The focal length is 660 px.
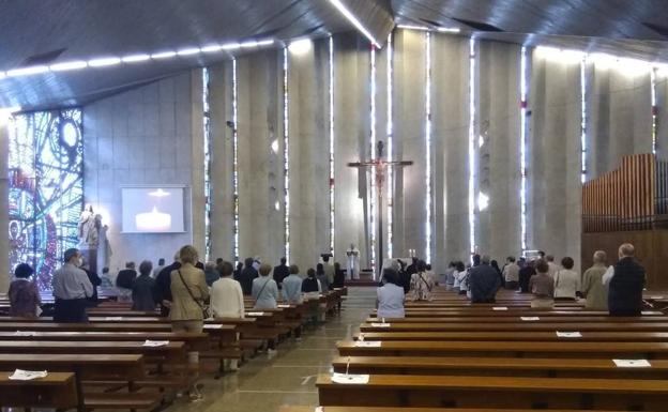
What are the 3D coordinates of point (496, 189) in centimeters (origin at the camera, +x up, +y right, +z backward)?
(47, 477, -1944)

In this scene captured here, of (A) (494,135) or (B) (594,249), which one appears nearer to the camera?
(B) (594,249)

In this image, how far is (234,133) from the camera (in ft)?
65.5

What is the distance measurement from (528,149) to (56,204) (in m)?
13.0

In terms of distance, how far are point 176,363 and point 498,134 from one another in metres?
15.2

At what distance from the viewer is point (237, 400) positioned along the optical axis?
5840 millimetres

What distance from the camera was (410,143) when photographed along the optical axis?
2216 cm

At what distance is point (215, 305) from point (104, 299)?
21.2 feet

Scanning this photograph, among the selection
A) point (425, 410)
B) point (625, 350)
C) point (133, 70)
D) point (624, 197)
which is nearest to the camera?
point (425, 410)

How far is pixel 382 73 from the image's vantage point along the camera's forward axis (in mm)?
22953

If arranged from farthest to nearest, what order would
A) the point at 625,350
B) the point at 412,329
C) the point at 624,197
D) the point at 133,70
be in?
the point at 133,70 → the point at 624,197 → the point at 412,329 → the point at 625,350

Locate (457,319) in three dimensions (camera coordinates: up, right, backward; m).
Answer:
(-1.23, 1.34, -7.14)

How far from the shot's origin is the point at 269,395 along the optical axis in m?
6.04

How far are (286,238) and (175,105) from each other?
228 inches

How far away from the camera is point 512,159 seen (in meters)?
19.2

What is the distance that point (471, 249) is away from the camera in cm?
2047

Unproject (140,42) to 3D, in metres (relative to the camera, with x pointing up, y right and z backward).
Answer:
(3.29, -3.88, -13.26)

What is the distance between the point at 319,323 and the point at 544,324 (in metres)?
6.41

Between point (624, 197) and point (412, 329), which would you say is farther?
point (624, 197)

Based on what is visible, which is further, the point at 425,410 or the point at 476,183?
the point at 476,183

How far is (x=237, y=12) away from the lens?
45.4 feet

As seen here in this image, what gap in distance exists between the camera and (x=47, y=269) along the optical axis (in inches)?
660

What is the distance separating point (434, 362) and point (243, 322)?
351 centimetres
